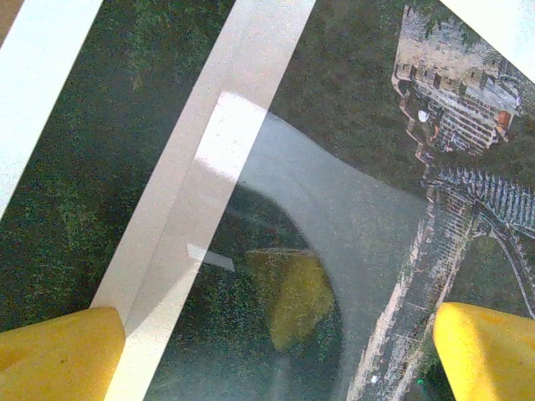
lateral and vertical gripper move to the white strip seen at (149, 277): 39 mm left and 7 mm up
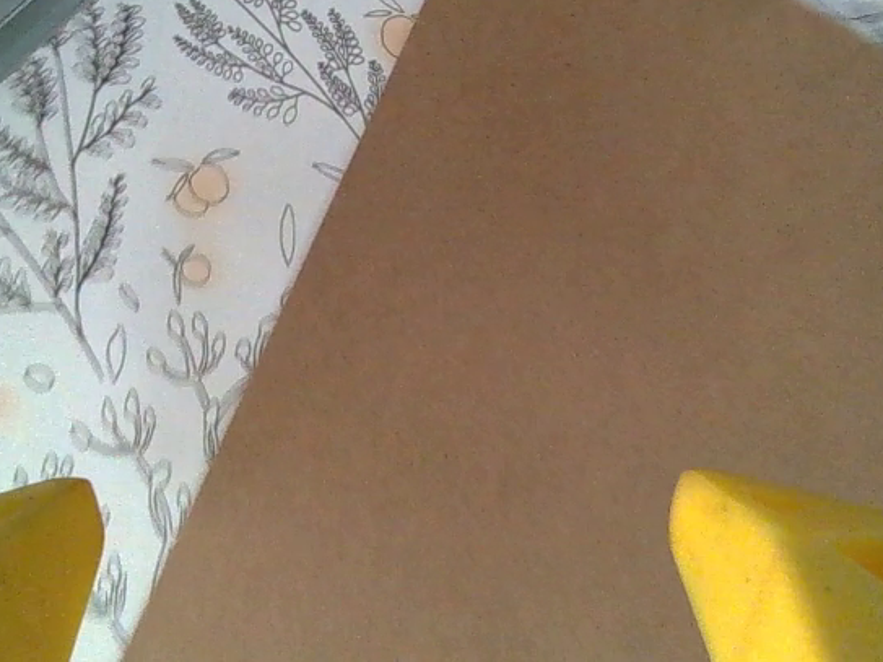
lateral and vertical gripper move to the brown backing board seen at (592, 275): 54 mm right and 1 mm up
